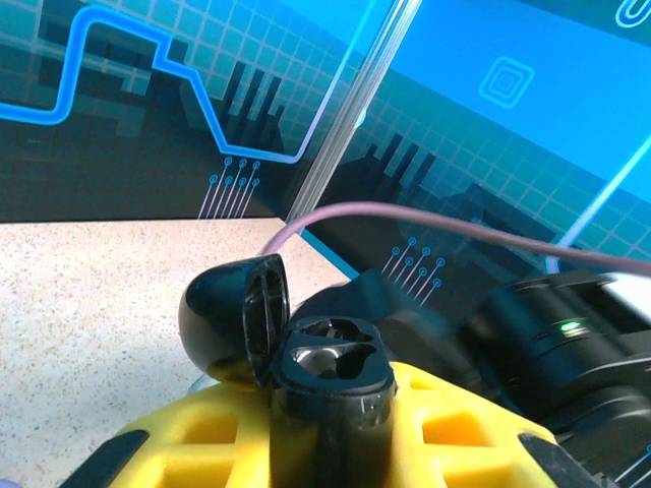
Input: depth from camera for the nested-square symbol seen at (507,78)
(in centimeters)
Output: 71.4 cm
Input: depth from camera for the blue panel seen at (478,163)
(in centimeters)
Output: 75.4 cm
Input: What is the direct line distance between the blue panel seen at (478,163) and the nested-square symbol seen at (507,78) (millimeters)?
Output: 156 mm
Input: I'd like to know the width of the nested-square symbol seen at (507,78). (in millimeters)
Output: 73 mm
